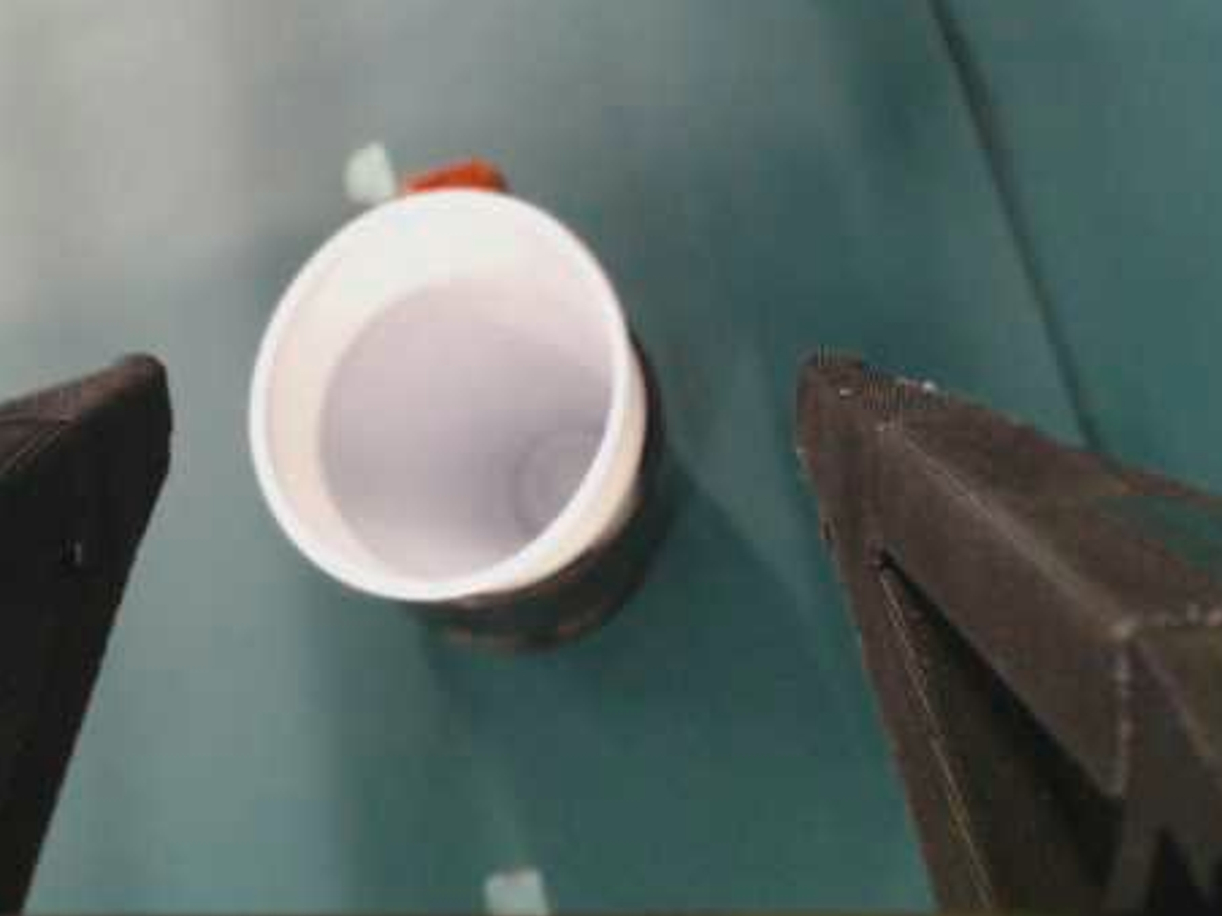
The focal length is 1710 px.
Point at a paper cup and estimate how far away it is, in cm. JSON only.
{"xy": [451, 383], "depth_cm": 37.6}
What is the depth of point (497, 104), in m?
0.445
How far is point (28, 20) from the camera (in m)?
0.471
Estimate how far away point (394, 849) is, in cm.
38.4
